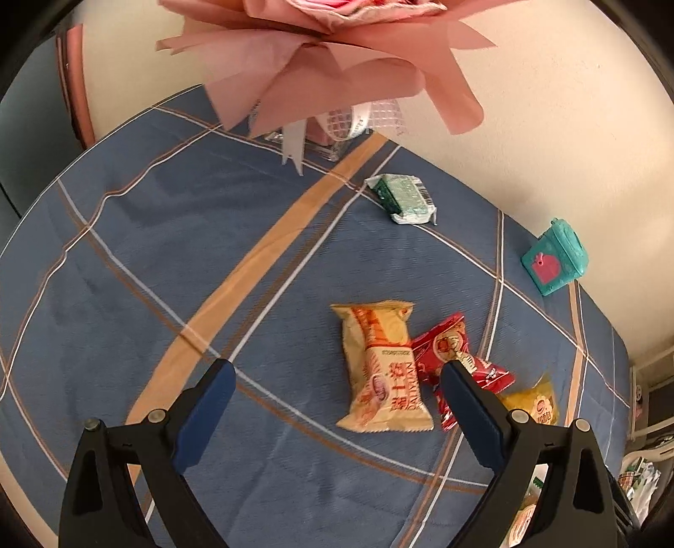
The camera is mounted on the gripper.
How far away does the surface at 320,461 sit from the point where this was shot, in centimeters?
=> 15 centimeters
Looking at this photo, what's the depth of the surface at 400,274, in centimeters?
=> 24 centimeters
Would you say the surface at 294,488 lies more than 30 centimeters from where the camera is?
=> No
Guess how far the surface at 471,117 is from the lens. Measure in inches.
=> 7 inches
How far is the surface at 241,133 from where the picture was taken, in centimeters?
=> 29 centimeters
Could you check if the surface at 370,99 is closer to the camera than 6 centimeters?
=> No
